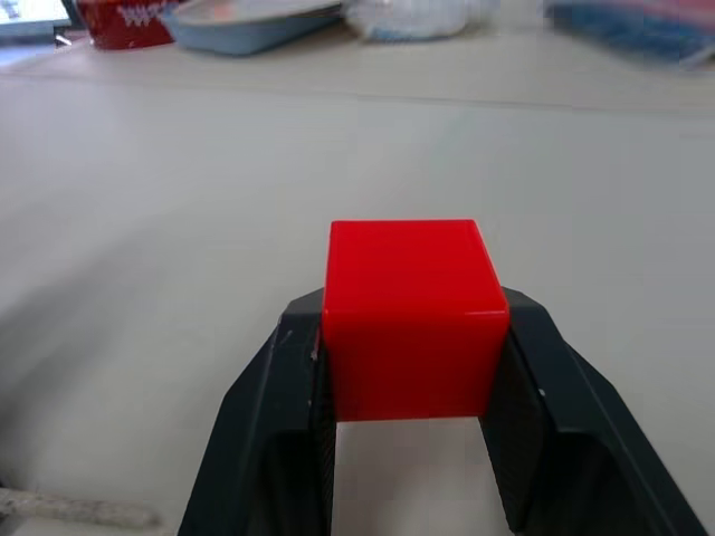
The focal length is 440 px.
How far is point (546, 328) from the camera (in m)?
0.07
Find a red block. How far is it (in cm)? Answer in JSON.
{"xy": [416, 309], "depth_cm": 6.7}
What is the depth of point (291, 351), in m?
0.06
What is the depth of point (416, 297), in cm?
6.9
